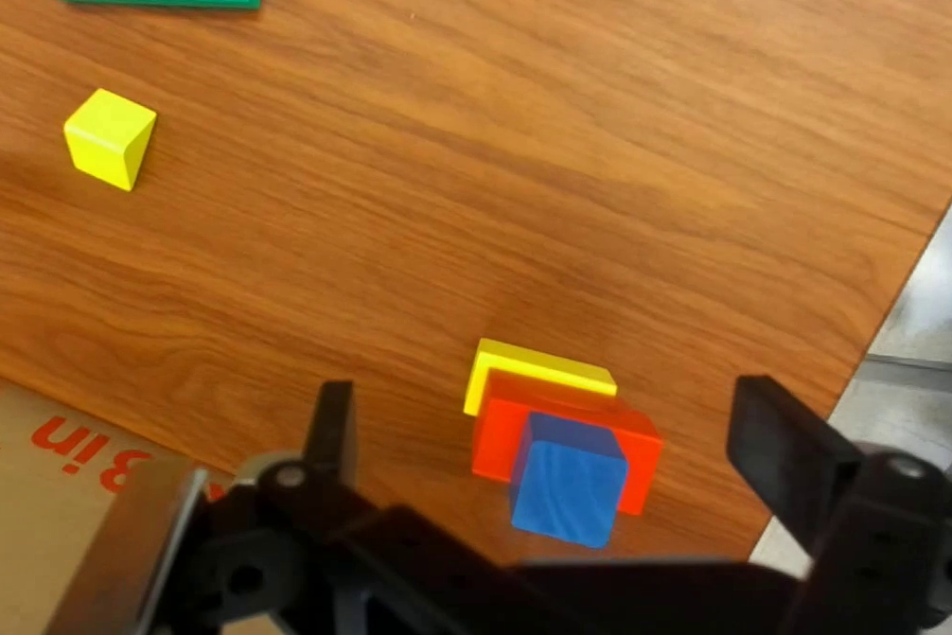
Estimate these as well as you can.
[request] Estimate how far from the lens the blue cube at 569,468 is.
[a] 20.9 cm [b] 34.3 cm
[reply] a
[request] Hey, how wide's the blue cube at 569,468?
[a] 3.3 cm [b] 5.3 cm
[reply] a
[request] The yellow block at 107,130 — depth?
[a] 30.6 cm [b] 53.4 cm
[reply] a
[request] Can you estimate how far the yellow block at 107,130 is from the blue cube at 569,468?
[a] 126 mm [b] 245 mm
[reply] b
